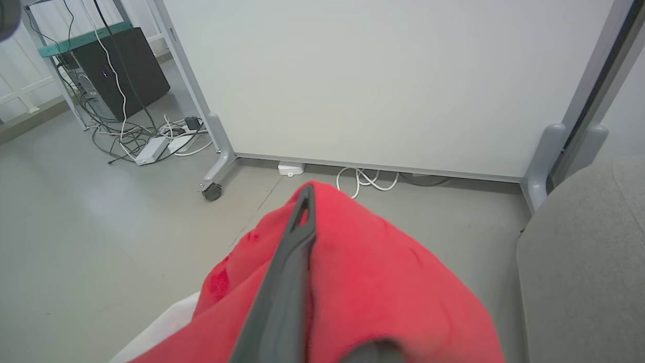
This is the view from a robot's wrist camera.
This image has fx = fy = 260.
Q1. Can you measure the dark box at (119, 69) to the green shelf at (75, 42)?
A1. It's about 290 millimetres.

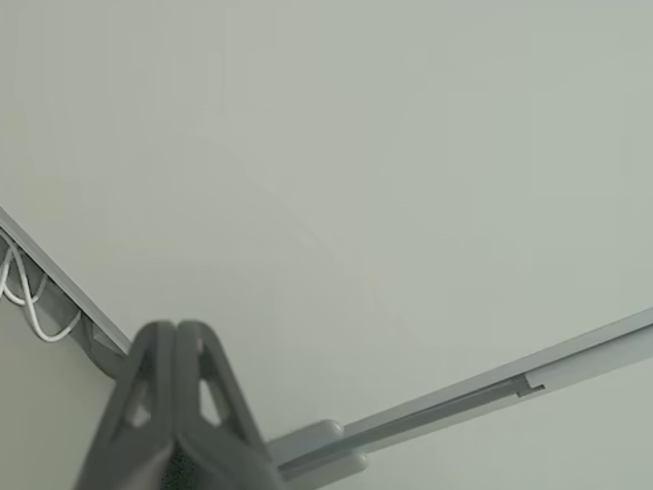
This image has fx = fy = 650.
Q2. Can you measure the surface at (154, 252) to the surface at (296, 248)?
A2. It's about 172 millimetres.

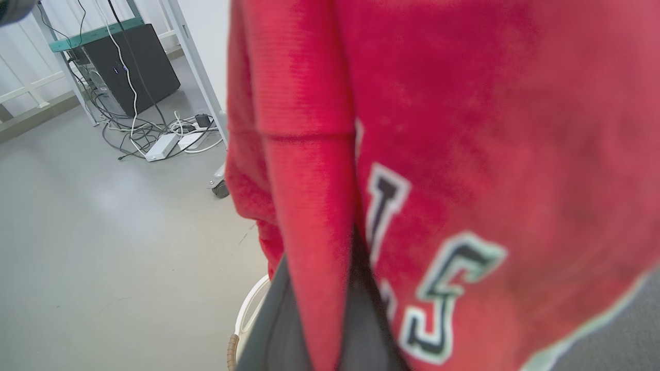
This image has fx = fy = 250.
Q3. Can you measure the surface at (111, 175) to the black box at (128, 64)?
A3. It's about 888 millimetres.

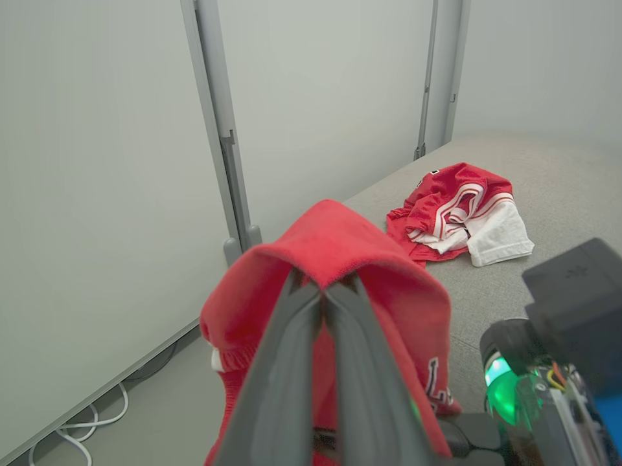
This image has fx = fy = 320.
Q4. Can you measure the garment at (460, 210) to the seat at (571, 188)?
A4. It's about 376 millimetres.

